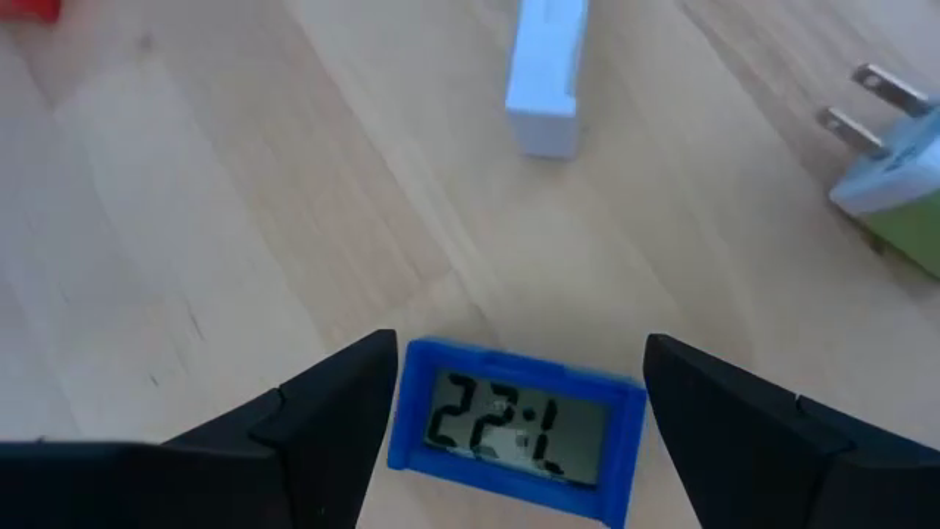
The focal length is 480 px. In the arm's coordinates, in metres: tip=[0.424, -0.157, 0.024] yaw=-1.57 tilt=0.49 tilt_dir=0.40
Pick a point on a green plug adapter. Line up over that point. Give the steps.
Green plug adapter: pixel (896, 162)
Where the gripper would land: (529, 345)
Gap right in the picture ≈ 0.083 m
Gap up in the picture ≈ 0.041 m
Picture right, in the arm's axes = (cos(yaw), sin(yaw)) = (cos(-1.57), sin(-1.57)) = (0.001, -1.000)
Picture up, in the arm's axes = (-sin(yaw), cos(yaw)) = (1.000, 0.001)
Move = gap right × picture right + gap up × picture up = 0.083 × (0.001, -1.000) + 0.041 × (1.000, 0.001) = (0.041, -0.083) m
New position = tip + move = (0.424, -0.157) + (0.041, -0.083) = (0.465, -0.240) m
Distance to move = √(0.041² + (-0.083)²) = 0.093 m
Lined up to begin with (within 0.02 m)? 0.093 ≥ 0.02, so no
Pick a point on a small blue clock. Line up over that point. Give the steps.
Small blue clock: pixel (513, 426)
Where the gripper would land: (529, 345)
Gap right in the picture ≈ -0.004 m
Gap up in the picture ≈ -0.021 m
Picture right, in the arm's axes = (cos(yaw), sin(yaw)) = (cos(-1.57), sin(-1.57)) = (0.001, -1.000)
Picture up, in the arm's axes = (-sin(yaw), cos(yaw)) = (1.000, 0.001)
Move = gap right × picture right + gap up × picture up = -0.004 × (0.001, -1.000) + (-0.021) × (1.000, 0.001) = (-0.021, 0.004) m
New position = tip + move = (0.424, -0.157) + (-0.021, 0.004) = (0.403, -0.153) m
Distance to move = √((-0.021)² + 0.004²) = 0.021 m
Lined up to begin with (within 0.02 m)? 0.021 ≥ 0.02, so no
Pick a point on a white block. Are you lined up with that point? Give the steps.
White block: pixel (547, 81)
Where the gripper would land: (529, 345)
Gap right in the picture ≈ 0.008 m
Gap up in the picture ≈ 0.061 m
Picture right, in the arm's axes = (cos(yaw), sin(yaw)) = (cos(-1.57), sin(-1.57)) = (0.001, -1.000)
Picture up, in the arm's axes = (-sin(yaw), cos(yaw)) = (1.000, 0.001)
Move = gap right × picture right + gap up × picture up = 0.008 × (0.001, -1.000) + 0.061 × (1.000, 0.001) = (0.061, -0.008) m
New position = tip + move = (0.424, -0.157) + (0.061, -0.008) = (0.485, -0.165) m
Distance to move = √(0.061² + (-0.008)²) = 0.062 m
Lined up (within 0.02 m)? 0.062 ≥ 0.02, so no
